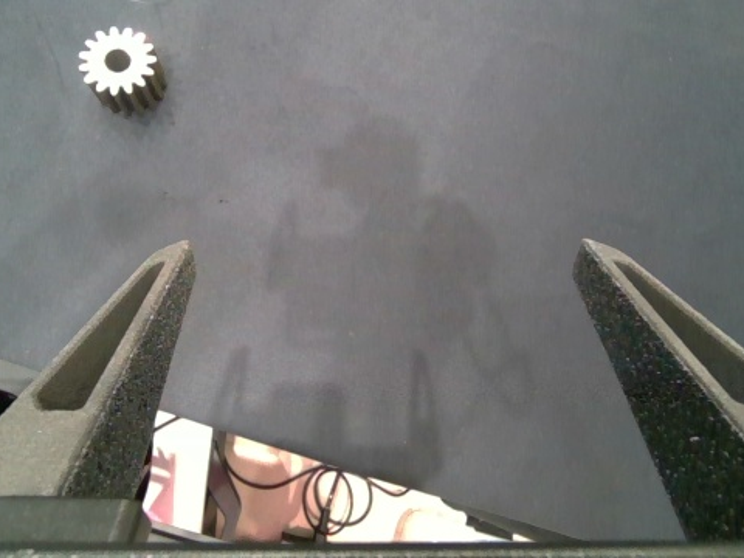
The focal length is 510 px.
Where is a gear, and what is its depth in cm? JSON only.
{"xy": [123, 68], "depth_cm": 29.1}
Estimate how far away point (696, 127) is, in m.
0.33
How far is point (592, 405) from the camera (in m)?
0.30
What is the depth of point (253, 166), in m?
0.30
